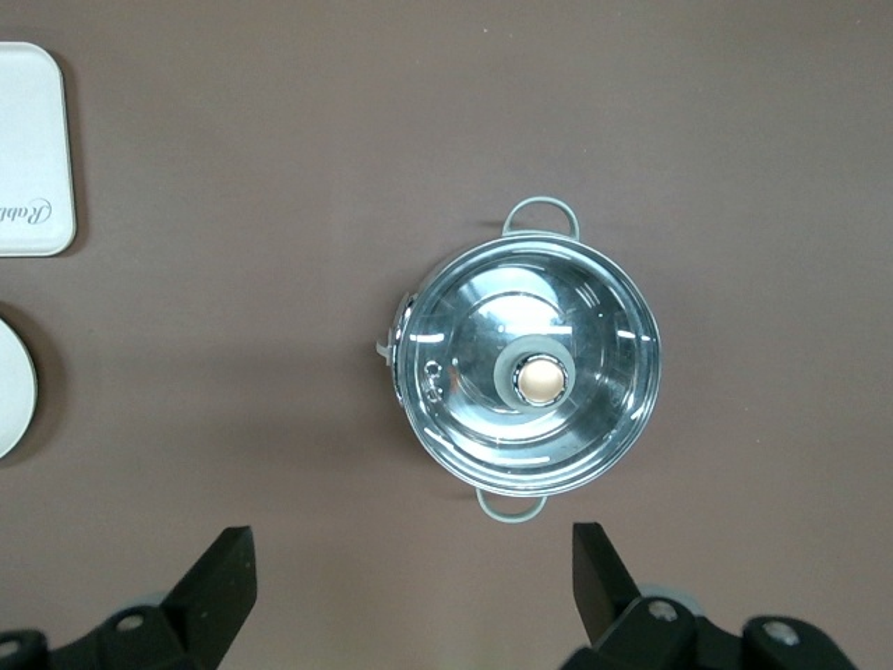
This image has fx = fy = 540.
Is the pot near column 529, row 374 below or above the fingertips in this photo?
Above
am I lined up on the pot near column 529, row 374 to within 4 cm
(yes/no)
No
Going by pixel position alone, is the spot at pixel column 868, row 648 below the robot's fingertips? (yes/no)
Yes
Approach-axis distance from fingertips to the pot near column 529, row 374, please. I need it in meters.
0.285 m
